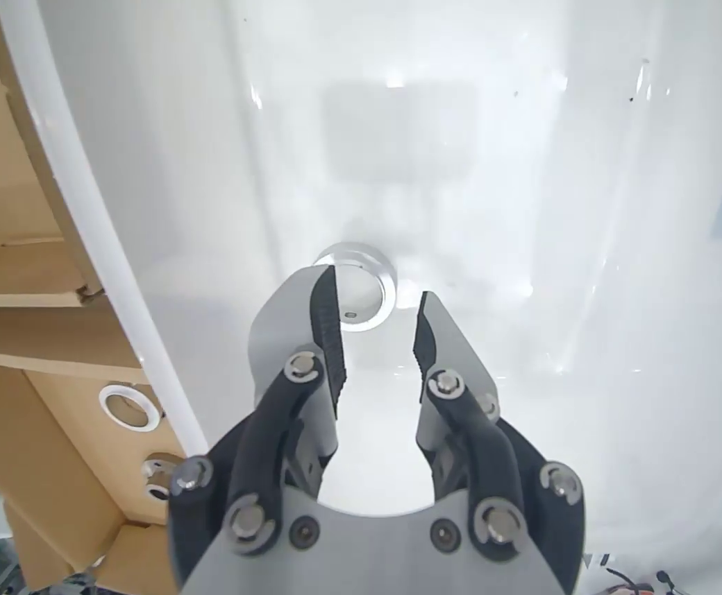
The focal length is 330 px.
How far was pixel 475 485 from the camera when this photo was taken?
64 mm

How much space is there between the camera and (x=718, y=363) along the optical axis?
0.184m

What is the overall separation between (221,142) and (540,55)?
0.148 meters

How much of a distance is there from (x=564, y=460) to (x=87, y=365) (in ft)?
1.000

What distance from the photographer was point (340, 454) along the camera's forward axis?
25.9 cm

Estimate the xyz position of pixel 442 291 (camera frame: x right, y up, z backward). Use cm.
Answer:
(4.6, 0.3, -18.4)

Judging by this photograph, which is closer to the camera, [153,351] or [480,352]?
[153,351]

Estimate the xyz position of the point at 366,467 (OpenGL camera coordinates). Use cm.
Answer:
(0.5, -13.6, -26.2)

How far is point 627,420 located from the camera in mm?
210

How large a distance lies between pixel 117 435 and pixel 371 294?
27.6 cm

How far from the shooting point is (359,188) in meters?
0.164

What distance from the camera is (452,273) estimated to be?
17.8 centimetres

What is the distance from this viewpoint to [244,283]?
199mm

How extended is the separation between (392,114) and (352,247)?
65mm

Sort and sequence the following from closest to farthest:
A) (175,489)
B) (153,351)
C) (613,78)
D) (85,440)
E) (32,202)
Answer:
(175,489)
(153,351)
(613,78)
(32,202)
(85,440)

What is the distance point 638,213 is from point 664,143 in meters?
0.032

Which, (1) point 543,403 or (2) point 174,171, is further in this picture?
(1) point 543,403

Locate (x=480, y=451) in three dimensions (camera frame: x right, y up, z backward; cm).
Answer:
(2.6, -3.4, -7.0)

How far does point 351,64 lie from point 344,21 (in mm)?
16

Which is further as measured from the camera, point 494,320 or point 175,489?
point 494,320

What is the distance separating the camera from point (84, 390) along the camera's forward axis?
26.6cm

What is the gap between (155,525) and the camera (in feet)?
1.201

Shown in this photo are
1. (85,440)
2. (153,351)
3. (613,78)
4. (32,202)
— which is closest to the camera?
(153,351)
